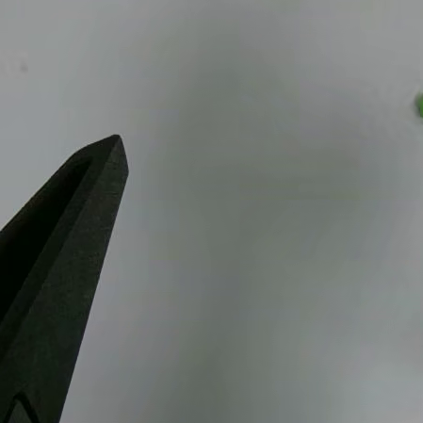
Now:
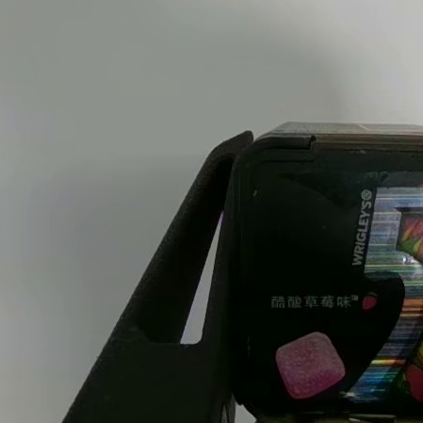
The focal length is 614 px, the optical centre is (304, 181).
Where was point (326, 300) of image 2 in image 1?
out of view
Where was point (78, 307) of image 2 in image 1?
out of view
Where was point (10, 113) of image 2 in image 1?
out of view
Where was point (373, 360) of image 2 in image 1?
out of view
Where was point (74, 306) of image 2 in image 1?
out of view
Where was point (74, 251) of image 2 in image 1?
out of view
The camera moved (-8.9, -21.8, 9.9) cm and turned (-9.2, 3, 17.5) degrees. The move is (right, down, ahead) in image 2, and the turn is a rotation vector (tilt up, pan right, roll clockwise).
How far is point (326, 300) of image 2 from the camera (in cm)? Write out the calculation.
Match in image 1: out of view, so can't triangulate
Depth by eye ≈ 9.5 cm
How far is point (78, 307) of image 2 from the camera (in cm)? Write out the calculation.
Match in image 1: out of view, so can't triangulate
Depth by eye ≈ 21.6 cm
